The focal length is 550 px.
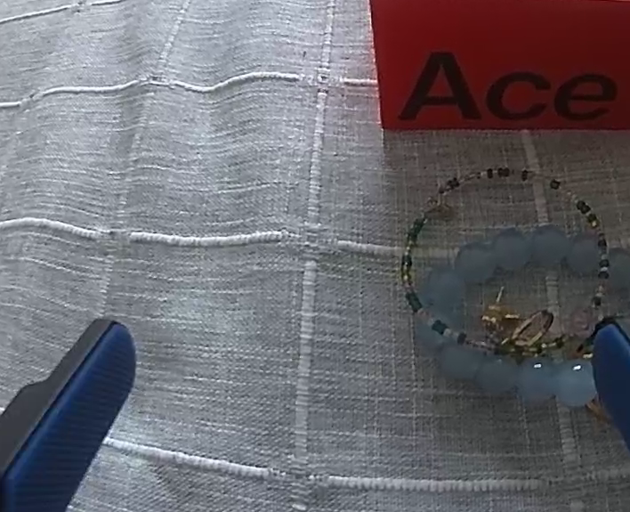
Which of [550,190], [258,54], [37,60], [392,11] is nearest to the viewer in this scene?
[392,11]

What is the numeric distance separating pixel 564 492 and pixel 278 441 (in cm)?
7.6

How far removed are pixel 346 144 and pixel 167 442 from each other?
112 millimetres

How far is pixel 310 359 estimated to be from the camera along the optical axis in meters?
0.151

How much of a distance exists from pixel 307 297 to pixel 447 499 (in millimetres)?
69

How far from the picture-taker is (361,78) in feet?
0.650

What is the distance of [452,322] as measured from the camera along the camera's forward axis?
15.0 cm

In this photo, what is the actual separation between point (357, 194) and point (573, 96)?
0.077 meters

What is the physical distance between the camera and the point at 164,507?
13.9cm

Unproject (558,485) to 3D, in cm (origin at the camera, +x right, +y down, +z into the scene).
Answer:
(6.0, 6.2, 12.3)

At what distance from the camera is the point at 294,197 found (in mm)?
175

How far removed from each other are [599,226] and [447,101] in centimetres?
6.3

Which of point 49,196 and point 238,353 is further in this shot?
point 49,196

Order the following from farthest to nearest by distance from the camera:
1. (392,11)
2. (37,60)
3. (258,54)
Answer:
(37,60) > (258,54) > (392,11)

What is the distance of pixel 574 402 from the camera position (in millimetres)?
124

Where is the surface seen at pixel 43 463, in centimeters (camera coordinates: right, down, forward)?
(-4.3, 3.4, 7.5)

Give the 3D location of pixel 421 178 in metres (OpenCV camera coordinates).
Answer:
(0.034, -0.025, 0.172)

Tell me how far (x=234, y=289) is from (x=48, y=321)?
0.068 metres

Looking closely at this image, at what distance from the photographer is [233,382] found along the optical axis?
0.152 metres

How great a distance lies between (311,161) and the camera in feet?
0.593

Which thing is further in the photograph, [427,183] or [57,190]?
[57,190]

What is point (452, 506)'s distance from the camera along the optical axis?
12.7 cm

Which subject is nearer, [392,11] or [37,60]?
[392,11]
